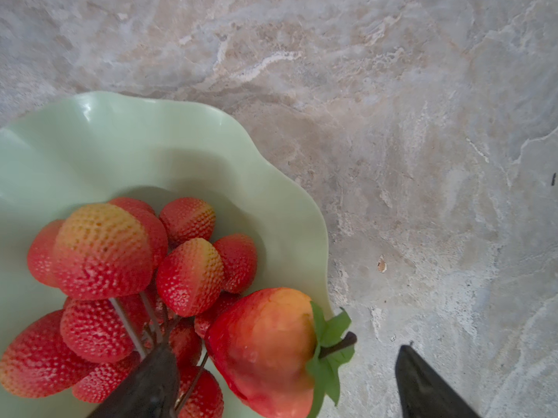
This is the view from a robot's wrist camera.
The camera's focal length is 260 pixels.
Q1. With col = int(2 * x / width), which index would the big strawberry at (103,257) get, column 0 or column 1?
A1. column 0

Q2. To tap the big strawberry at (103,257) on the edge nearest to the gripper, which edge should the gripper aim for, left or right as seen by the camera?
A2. right

